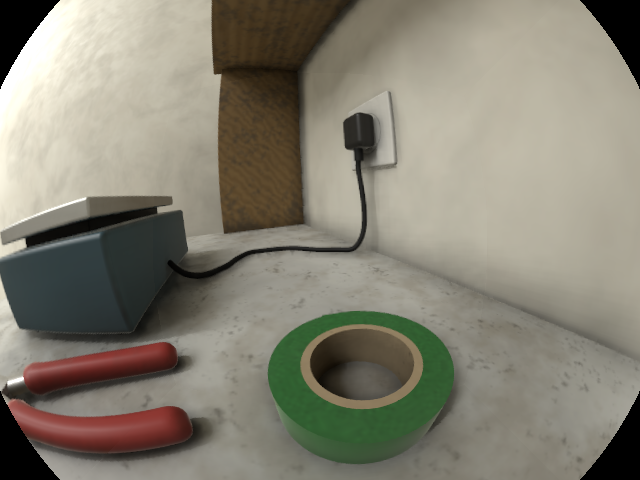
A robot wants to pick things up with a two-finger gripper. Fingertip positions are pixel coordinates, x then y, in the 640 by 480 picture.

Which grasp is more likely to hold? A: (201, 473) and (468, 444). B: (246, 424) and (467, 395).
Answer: B

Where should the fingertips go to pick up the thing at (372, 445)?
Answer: [[254, 368], [467, 379]]

